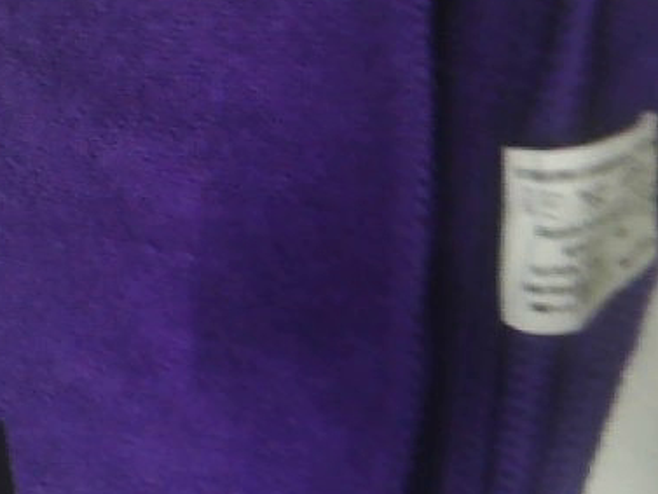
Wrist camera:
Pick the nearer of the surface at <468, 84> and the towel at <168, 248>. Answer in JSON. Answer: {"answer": "surface at <468, 84>"}
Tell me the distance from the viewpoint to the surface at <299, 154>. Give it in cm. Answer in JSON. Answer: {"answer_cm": 12.4}
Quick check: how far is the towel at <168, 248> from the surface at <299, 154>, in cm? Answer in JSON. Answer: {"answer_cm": 2.9}
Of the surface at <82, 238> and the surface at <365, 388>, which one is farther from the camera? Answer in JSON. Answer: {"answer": "surface at <82, 238>"}
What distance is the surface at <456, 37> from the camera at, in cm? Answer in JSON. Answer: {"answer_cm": 11.0}
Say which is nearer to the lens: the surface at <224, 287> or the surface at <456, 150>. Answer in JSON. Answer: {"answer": "surface at <456, 150>"}
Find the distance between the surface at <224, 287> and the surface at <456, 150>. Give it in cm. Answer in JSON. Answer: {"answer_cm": 4.3}
